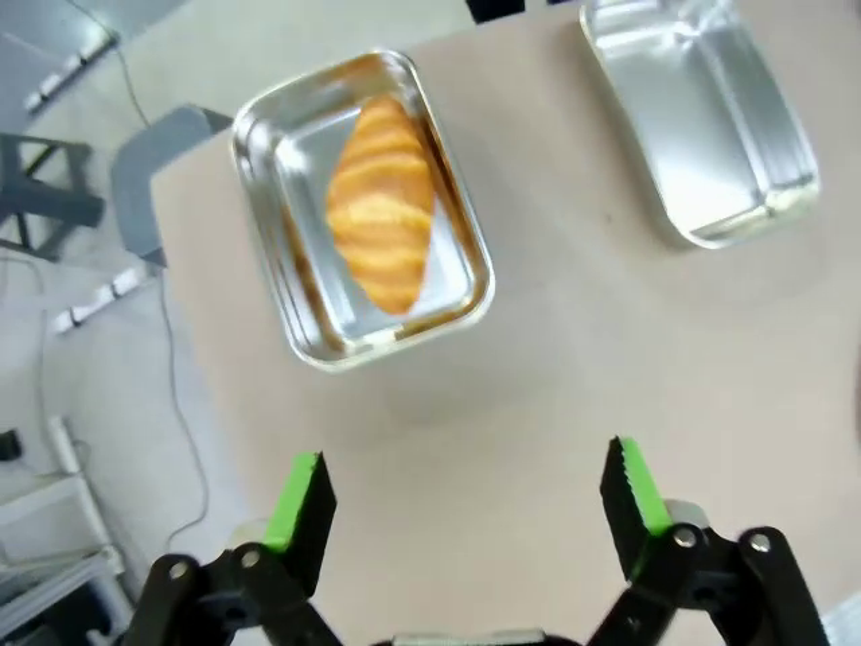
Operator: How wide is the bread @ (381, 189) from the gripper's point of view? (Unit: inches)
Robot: 2.6
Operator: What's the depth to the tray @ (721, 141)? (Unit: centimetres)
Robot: 29.8
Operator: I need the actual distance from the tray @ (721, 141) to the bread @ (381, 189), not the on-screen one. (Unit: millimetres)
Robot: 251
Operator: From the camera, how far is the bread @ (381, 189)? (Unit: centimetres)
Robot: 27.9
